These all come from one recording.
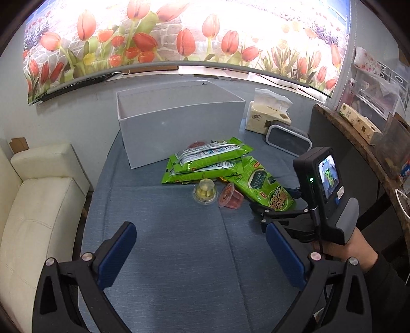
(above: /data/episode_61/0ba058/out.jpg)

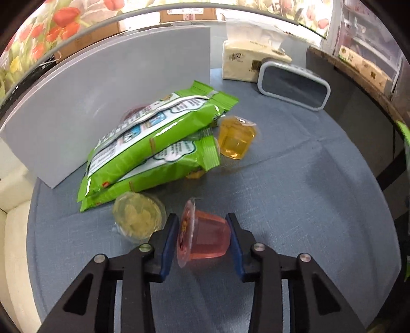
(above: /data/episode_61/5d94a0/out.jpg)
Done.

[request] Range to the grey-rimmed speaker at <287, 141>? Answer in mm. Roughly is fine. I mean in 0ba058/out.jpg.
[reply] 394 mm
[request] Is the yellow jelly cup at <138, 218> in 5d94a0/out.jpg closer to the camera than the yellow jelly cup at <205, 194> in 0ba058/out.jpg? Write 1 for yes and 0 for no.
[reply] 1
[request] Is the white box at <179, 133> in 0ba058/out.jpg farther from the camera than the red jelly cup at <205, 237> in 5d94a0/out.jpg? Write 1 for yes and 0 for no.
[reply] 1
